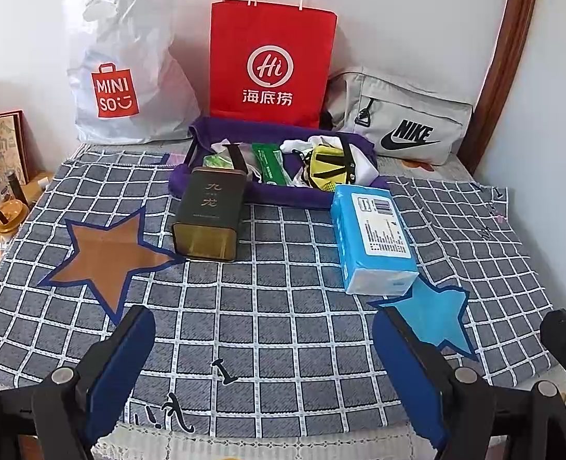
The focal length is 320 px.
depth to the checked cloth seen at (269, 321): 35.2 centimeters
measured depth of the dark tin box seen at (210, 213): 37.4 centimeters
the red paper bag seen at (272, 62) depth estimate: 53.4 centimeters
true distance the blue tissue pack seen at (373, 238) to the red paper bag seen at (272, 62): 37.6 centimeters
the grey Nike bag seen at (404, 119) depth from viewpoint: 61.0 centimeters
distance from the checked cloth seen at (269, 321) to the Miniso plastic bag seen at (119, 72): 45.1 centimeters
